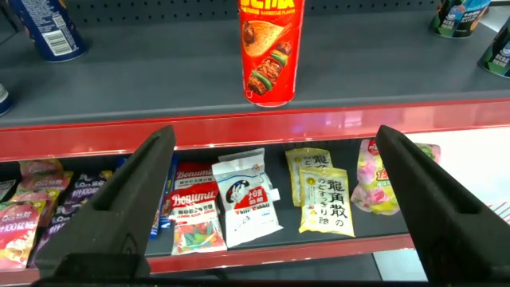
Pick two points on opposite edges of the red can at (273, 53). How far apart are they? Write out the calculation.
Real size ~ 5.9 cm
Opposite edges: (242, 53), (298, 53)
Size in the image = 298 - 242 = 56 px
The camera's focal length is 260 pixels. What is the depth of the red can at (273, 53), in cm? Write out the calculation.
Distance = focal length * real size / size in the image = 260 * 5.9 / 56 = 27.4 cm
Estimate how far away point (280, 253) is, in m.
0.634
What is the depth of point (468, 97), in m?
0.337
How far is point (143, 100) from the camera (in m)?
0.336
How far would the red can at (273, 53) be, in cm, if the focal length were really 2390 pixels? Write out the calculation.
Distance = focal length * real size / size in the image = 2390 * 5.9 / 56 = 251.8 cm
